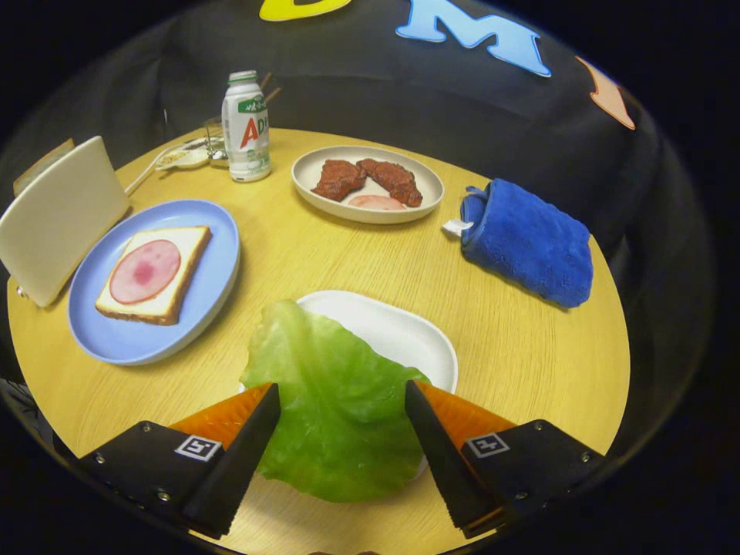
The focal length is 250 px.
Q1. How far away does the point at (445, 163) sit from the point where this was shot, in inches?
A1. 19.8 inches

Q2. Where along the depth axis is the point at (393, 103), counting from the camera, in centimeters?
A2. 44.0 centimeters

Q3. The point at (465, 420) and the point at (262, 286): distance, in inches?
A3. 8.2 inches

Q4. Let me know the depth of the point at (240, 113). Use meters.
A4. 0.230 meters

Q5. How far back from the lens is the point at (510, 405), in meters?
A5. 0.184 meters

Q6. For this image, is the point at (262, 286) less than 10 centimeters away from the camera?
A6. No

